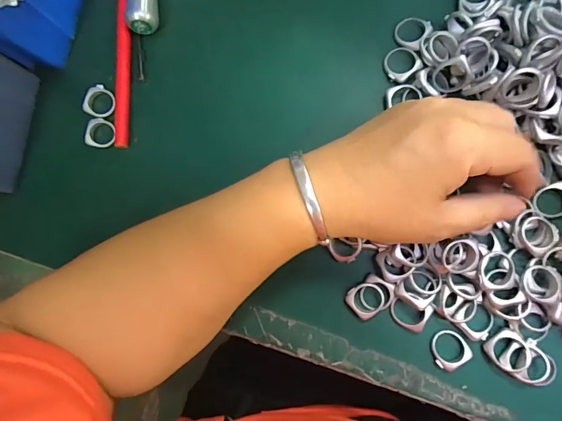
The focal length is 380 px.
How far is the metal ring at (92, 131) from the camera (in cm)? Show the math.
Edge pixels: (84, 135), (115, 135)
Physical size ≈ 2.2 cm
Apparent size = 115 - 84 = 31 px
Distance from the camera = focal length · physical size / apparent size = 380 · 2.2 / 31 = 27.0 cm
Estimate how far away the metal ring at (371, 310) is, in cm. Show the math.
Edge pixels: (352, 311), (380, 288)
Physical size ≈ 2.3 cm
Apparent size = √((380 - 352)² + (311 - 288)²) = 36 px
Distance from the camera = focal length · physical size / apparent size = 380 · 2.3 / 36 = 24.3 cm
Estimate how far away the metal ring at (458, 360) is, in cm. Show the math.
Edge pixels: (437, 332), (460, 366)
Physical size ≈ 2.5 cm
Apparent size = √((460 - 437)² + (366 - 332)²) = 41 px
Distance from the camera = focal length · physical size / apparent size = 380 · 2.5 / 41 = 23.2 cm
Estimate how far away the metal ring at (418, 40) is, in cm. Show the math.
Edge pixels: (393, 31), (433, 31)
Physical size ≈ 2.6 cm
Apparent size = 433 - 393 = 40 px
Distance from the camera = focal length · physical size / apparent size = 380 · 2.6 / 40 = 24.7 cm
